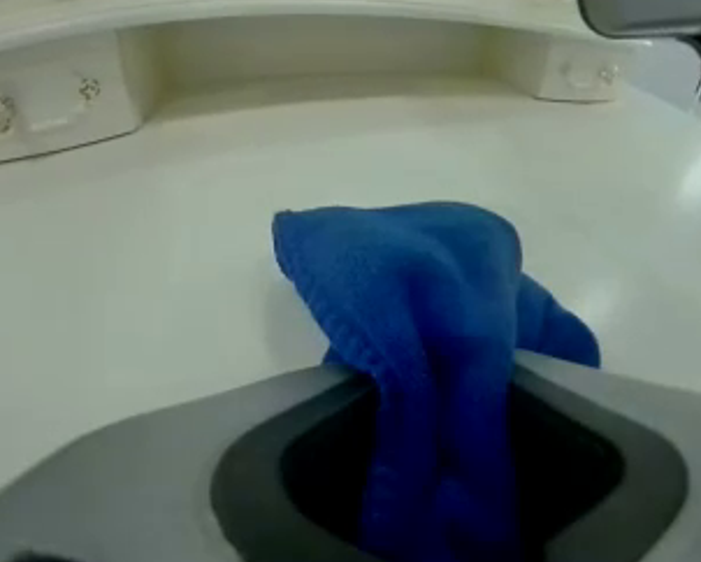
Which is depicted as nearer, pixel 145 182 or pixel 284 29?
pixel 145 182

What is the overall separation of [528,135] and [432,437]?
0.262 m

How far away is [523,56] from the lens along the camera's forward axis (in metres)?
0.303

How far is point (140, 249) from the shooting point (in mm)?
167

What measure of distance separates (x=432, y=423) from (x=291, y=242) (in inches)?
2.73

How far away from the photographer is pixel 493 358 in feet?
0.303

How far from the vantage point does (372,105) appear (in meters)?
0.282

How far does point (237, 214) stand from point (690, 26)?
20.2 centimetres

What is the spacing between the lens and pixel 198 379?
0.125m

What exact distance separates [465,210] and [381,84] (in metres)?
0.267

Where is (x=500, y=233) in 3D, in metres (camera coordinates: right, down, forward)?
(0.050, -0.015, 0.111)

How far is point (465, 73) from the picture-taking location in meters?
0.363

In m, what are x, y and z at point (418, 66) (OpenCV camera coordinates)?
(0.072, -0.252, 0.357)

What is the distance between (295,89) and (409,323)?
290 mm

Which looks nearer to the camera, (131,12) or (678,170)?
(131,12)

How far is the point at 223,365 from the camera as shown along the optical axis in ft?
0.424

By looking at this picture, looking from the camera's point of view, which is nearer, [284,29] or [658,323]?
[658,323]

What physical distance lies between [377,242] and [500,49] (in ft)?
1.255

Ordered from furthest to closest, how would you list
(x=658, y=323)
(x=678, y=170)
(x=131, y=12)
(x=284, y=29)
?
1. (x=284, y=29)
2. (x=678, y=170)
3. (x=131, y=12)
4. (x=658, y=323)

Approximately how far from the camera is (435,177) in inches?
8.24

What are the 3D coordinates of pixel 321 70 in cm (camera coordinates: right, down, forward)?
(-4.1, -22.1, 33.8)

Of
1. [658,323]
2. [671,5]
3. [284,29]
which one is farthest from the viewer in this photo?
[284,29]

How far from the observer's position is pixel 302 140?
240 millimetres
